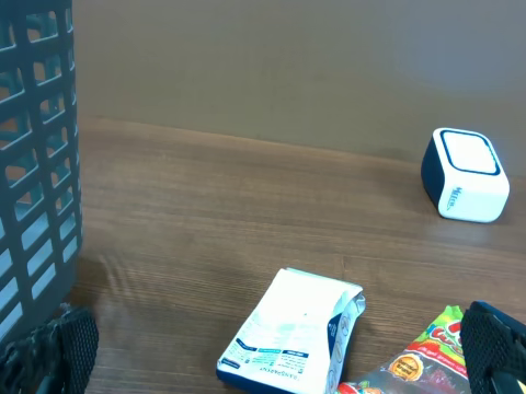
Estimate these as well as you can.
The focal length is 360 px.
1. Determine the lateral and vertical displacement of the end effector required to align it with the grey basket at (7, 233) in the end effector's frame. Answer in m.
It's 0.150 m left and 0.030 m down in the gripper's frame.
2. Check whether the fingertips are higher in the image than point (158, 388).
Yes.
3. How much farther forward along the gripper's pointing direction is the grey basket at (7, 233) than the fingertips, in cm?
Roughly 9.3 cm ahead of the tips.
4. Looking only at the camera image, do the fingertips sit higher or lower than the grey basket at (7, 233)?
The fingertips are lower in the camera image.
